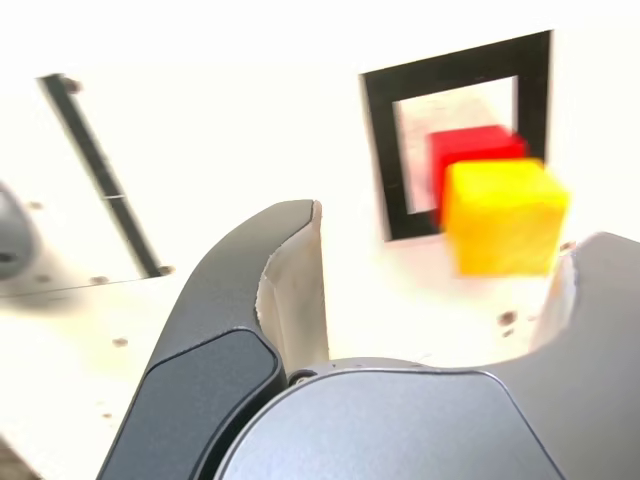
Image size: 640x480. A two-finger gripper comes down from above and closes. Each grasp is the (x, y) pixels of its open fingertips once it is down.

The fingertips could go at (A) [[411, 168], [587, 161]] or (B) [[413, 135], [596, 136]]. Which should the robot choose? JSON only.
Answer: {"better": "A", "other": "slips"}

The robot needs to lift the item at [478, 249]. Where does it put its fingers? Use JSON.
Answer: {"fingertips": [[398, 197], [590, 205]]}

